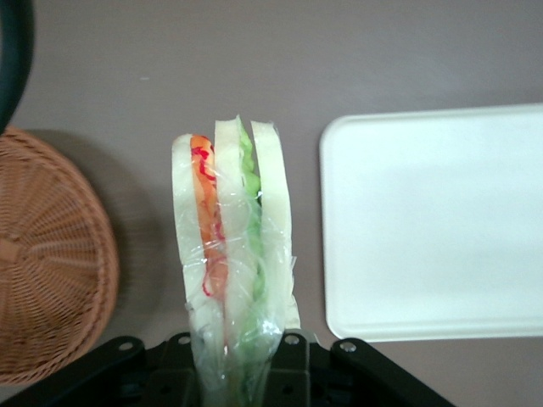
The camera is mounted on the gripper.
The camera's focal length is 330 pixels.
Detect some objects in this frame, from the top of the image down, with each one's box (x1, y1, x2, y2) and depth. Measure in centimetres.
- white tray: [321, 104, 543, 341]; 38.0 cm
- brown wicker basket: [0, 128, 119, 384]; 38.4 cm

